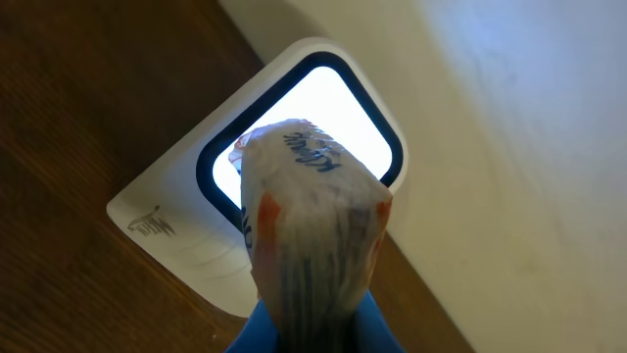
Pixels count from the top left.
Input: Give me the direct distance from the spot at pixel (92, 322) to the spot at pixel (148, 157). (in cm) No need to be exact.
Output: 8 cm
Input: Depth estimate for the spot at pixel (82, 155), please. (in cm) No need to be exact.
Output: 15 cm
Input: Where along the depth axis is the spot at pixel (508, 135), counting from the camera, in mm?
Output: 172 mm
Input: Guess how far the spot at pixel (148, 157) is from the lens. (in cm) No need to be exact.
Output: 17 cm
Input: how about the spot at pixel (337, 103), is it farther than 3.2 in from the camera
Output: yes
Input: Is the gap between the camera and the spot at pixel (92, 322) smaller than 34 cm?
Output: yes
